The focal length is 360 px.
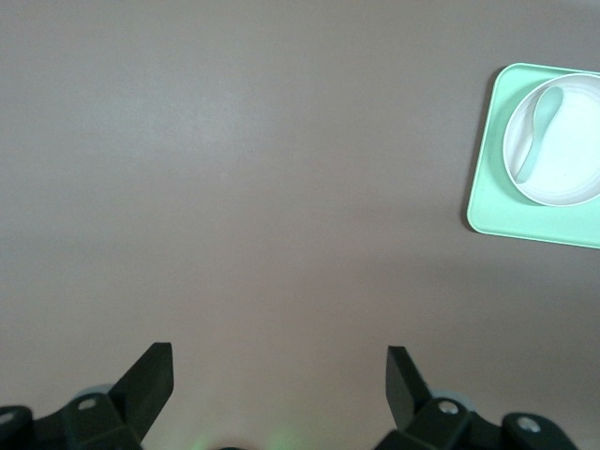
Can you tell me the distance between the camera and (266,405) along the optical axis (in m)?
0.675

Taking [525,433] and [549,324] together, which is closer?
[525,433]

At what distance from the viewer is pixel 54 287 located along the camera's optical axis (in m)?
0.645

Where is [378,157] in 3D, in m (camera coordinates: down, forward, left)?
(-0.115, 0.587, -0.122)

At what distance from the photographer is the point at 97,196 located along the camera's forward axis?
61.2 centimetres

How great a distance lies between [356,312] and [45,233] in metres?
0.560

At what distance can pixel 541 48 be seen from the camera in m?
0.550

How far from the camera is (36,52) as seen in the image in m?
0.573

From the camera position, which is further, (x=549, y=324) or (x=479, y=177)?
(x=549, y=324)

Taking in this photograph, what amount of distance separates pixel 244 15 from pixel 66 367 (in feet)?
2.279

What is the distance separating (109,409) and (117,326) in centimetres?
62.8

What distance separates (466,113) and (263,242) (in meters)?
0.386

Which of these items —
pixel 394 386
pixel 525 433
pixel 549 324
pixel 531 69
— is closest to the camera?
pixel 525 433

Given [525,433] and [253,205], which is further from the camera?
[253,205]

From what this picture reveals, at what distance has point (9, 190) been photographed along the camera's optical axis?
2.019ft

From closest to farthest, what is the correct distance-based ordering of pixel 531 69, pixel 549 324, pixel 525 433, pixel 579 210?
pixel 525 433 < pixel 531 69 < pixel 579 210 < pixel 549 324

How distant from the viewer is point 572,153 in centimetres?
56.4

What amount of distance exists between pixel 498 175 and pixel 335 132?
0.892 ft

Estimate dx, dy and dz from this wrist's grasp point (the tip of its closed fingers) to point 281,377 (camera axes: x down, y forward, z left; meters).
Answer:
(0.209, 0.499, 0.028)

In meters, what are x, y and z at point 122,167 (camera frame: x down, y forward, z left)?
(-0.103, 0.602, 0.301)

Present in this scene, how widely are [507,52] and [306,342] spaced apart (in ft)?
1.884

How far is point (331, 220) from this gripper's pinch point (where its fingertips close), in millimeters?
454

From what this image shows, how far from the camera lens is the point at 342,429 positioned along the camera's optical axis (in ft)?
2.228

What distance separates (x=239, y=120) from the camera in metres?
0.583

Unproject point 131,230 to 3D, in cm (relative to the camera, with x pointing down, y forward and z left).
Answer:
(0.2, 62.2, 29.4)

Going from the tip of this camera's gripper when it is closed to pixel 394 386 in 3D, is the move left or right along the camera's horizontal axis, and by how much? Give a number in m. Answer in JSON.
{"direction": "right", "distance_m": 0.045}

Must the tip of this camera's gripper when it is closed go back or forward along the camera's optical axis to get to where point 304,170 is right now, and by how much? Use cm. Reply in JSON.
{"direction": "forward", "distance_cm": 43.0}
